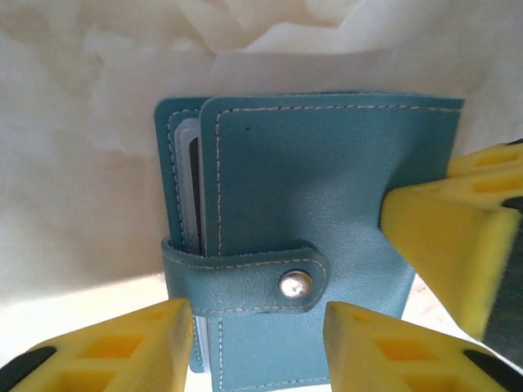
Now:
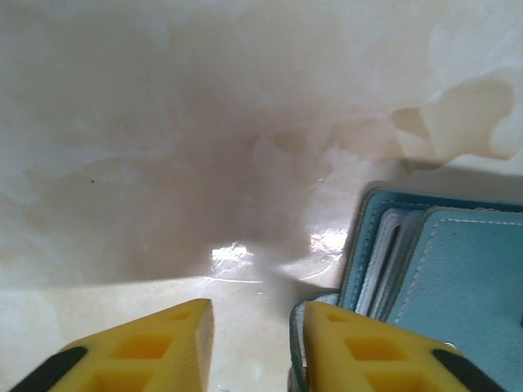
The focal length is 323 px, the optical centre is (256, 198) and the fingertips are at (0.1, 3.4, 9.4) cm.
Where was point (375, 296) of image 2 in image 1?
[200, 228]
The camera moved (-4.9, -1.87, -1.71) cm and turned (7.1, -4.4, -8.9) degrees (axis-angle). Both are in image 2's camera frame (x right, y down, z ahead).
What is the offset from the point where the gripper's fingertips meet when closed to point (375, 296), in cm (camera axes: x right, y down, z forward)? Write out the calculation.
Match in image 1: (200, 228)
Lens distortion: small
With the camera's turn undone = (200, 228) rotated by (-7.1, 4.4, 8.9) degrees = (217, 261)
Parallax in x = 217 - 375 = -158 px
Pixels from centre = 217 - 256 = -39 px
Depth = (focal length * move right - pixels from centre * move ahead) / parallax = (323 * (-4.9) - (-39) * (-1.71)) / (-158) = (-1582.7 - 66.69) / (-158) = -1649.39 / (-158) = 10.4 cm
Right of the camera = (x - centre x) * depth / focal length = (375 - 256) * 10.4 / 323 = 3.8 cm
Down from the camera = (y - centre y) * depth / focal length = (296 - 198) * 10.4 / 323 = 3.2 cm
From the fingertips = (right, down, depth) - fingertips = (3.8, 3.2, 10.4) - (0.1, 3.4, 9.4) = (3.7, -0.2, 1.0) cm
Between the fingers? maybe
